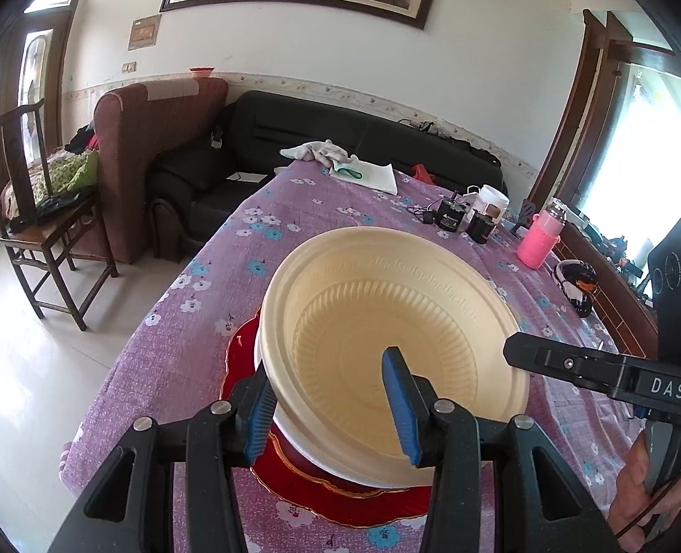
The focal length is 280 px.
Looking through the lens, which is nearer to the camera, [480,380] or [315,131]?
[480,380]

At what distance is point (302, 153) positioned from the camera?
0.646m

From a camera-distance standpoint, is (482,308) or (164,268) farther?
(164,268)

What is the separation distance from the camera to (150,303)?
106.2 centimetres

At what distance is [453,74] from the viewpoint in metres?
1.339

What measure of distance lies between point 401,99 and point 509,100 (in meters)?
0.822

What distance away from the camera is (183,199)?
1.089m

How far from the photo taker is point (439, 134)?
1.567 m

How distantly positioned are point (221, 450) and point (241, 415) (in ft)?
0.054

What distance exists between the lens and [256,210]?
0.396 m

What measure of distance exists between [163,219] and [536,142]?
2537 mm

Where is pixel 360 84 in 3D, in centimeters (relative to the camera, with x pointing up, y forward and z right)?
(124.6, 146.0, 13.7)

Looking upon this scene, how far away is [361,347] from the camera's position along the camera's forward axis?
6.09 inches

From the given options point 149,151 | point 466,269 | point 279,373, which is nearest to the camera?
point 279,373

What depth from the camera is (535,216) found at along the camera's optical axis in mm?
554

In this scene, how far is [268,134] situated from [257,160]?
0.178 metres

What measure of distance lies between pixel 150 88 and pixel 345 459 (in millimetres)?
1400

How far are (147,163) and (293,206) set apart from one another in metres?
1.108

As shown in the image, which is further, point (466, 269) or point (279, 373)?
point (466, 269)

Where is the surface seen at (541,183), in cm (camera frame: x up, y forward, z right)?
(65.4, 146.2, 141.0)

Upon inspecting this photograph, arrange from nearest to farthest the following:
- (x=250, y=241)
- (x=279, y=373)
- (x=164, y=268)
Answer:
(x=279, y=373) < (x=250, y=241) < (x=164, y=268)

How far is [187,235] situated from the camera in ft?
3.881

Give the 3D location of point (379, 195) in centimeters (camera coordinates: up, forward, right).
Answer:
(18.7, 61.1, 9.0)
